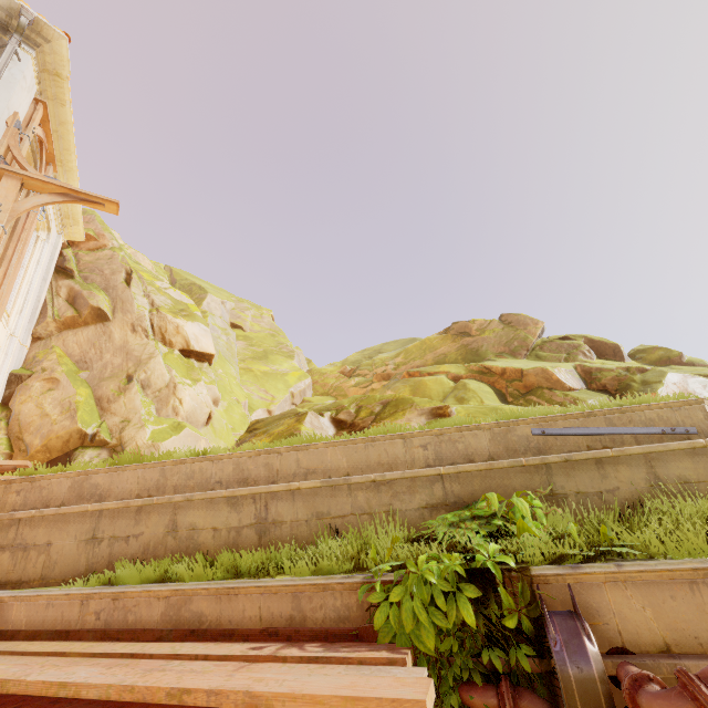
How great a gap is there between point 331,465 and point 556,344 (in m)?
14.4

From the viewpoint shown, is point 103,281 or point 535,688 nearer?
point 535,688

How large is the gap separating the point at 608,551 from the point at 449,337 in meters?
15.1

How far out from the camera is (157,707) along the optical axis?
10.5 ft

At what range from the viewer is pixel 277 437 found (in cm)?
940

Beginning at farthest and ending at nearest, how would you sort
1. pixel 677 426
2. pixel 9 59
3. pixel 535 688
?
1. pixel 9 59
2. pixel 677 426
3. pixel 535 688

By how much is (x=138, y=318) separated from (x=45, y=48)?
6123 mm

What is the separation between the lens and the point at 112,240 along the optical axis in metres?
12.6

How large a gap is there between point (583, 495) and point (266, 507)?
422 centimetres

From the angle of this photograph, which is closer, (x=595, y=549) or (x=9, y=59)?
(x=595, y=549)

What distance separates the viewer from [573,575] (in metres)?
2.78

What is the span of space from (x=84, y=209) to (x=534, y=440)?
1748 cm

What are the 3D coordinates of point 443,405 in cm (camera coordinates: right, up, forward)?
(229, -132, 912)

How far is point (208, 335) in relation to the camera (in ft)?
38.3

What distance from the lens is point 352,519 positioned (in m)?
4.80

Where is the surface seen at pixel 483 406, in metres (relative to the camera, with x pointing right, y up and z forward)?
(3.48, -1.41, 9.47)

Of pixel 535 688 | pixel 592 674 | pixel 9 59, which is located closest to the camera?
pixel 592 674

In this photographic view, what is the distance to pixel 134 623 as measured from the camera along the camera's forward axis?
3.83 meters

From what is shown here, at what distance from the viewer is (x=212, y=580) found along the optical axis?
13.7 feet

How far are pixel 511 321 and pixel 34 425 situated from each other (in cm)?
1795

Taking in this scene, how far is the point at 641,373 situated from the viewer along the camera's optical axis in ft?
38.9

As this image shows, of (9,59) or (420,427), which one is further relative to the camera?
(9,59)

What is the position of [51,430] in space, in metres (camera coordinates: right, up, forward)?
(-6.96, -1.77, 8.14)
